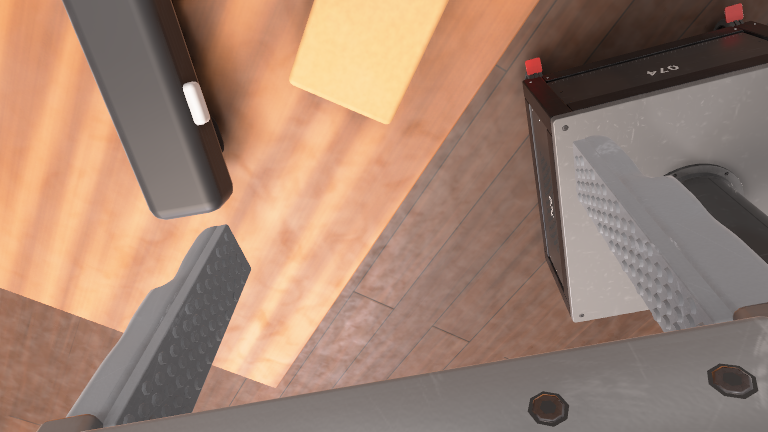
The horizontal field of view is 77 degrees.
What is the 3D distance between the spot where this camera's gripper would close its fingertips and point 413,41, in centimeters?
20.1

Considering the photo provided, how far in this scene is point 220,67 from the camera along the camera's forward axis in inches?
15.00

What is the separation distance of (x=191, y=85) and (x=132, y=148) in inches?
2.52

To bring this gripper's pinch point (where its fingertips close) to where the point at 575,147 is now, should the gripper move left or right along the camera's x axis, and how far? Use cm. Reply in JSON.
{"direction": "right", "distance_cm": 5.1}

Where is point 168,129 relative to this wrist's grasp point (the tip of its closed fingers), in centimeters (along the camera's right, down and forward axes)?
(-15.7, -5.9, 18.4)

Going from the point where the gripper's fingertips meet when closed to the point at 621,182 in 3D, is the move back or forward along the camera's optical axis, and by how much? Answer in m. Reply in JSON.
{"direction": "back", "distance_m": 0.038}

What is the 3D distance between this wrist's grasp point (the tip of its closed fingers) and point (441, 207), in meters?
1.137

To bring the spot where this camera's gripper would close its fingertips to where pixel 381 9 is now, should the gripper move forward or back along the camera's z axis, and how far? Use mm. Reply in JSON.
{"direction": "forward", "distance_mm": 155}

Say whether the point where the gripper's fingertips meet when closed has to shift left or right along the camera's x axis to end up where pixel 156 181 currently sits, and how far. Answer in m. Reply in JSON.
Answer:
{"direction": "left", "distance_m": 0.173}

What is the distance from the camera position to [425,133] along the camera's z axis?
407 mm

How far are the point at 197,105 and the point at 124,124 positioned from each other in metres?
0.053

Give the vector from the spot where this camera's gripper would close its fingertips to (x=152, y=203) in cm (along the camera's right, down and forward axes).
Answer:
(-18.0, -0.8, 20.9)

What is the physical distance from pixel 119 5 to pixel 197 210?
14.5 cm

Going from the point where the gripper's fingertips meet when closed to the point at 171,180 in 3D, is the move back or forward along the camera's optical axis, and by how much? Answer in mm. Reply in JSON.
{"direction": "forward", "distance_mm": 200}

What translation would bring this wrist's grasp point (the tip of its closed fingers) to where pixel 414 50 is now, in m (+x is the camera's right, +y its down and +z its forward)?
(0.016, -0.109, 0.168)

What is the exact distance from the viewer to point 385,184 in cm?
43.3

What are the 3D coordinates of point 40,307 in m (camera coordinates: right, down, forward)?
(-1.079, 0.287, 1.507)

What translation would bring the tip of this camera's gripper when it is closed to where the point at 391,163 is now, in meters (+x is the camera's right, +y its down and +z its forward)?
(0.002, -0.044, 0.268)

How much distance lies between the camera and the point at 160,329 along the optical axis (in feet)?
0.388

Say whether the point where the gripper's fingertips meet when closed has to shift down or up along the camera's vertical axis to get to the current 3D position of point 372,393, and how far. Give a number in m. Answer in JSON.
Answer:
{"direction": "down", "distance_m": 0.027}
